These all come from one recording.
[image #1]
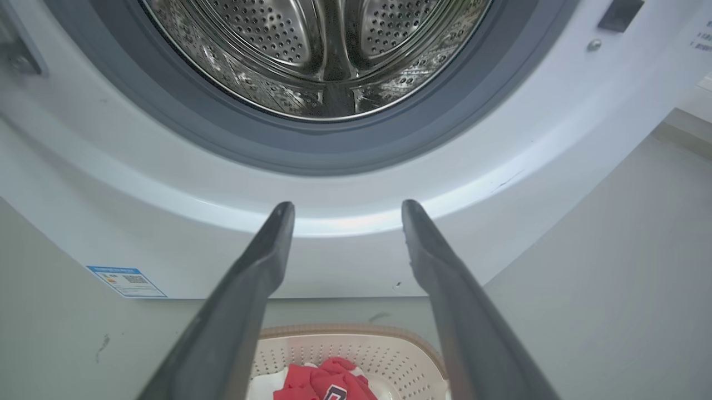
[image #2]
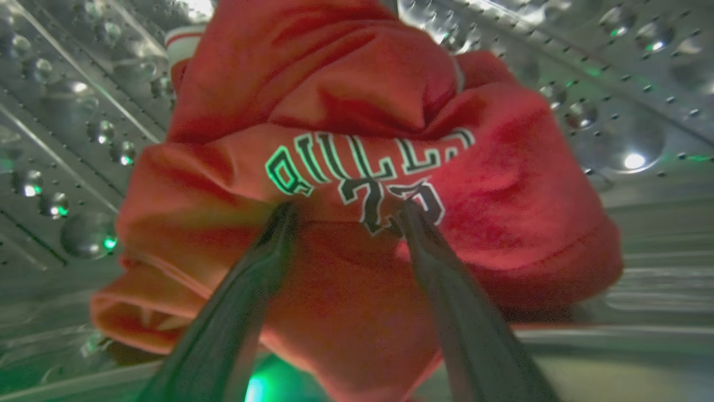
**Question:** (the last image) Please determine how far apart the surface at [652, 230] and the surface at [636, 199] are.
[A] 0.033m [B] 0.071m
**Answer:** A

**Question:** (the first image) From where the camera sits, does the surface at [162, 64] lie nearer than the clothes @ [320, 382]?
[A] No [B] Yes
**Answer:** B

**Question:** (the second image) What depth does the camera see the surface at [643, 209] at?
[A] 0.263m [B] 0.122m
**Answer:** A

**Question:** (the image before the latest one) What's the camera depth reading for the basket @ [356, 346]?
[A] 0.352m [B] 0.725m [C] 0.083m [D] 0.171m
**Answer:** A

